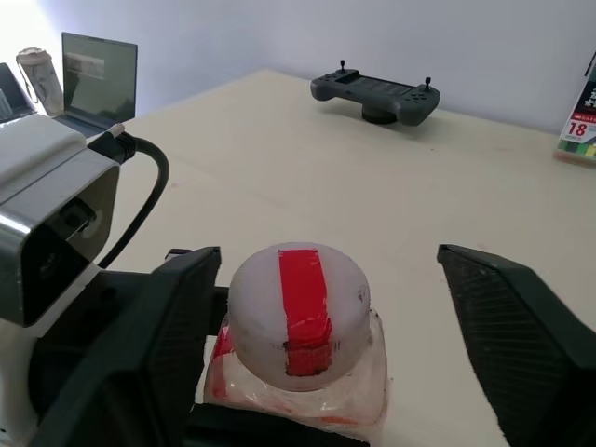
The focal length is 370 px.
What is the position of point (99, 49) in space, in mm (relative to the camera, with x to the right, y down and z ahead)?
(-528, -469, 973)

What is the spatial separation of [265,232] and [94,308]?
0.263 metres

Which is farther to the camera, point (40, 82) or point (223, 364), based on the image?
point (40, 82)

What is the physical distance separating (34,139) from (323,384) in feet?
0.339

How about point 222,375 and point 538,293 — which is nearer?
point 538,293

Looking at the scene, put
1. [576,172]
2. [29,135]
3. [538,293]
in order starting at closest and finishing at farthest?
[538,293]
[29,135]
[576,172]

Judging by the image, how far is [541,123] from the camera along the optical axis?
1.798 ft

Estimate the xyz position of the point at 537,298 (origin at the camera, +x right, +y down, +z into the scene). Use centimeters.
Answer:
(4.6, 1.4, 6.8)

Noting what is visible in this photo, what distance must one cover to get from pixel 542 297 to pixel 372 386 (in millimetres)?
52

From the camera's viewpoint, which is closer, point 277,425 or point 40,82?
point 277,425

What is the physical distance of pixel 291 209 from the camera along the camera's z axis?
0.419 meters

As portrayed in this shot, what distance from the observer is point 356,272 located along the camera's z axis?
9.1cm

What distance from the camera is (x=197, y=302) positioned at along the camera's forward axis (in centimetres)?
7.9

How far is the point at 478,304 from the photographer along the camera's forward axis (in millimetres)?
83

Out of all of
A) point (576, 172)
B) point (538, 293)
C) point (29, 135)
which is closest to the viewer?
point (538, 293)

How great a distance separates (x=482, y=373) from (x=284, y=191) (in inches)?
14.94

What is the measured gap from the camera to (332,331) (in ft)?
0.277

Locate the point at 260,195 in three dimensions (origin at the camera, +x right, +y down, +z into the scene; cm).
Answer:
(-4.2, -3.5, 44.6)

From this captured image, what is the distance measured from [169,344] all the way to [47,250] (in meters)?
0.057

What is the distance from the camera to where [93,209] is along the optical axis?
4.43 inches

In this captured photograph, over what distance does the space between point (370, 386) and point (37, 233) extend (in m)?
0.096

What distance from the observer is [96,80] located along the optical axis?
3.282ft

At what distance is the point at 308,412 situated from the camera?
97 millimetres
